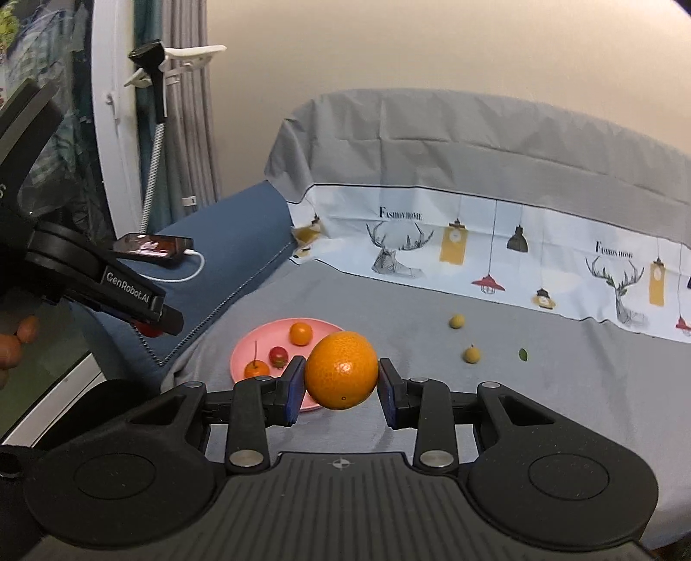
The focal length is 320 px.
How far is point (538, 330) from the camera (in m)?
0.55
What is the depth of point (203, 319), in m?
0.53
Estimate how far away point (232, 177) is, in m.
1.20
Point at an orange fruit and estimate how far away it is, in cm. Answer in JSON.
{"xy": [341, 369], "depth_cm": 12.3}
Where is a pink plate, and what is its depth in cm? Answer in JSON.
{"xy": [270, 335], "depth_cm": 54.1}
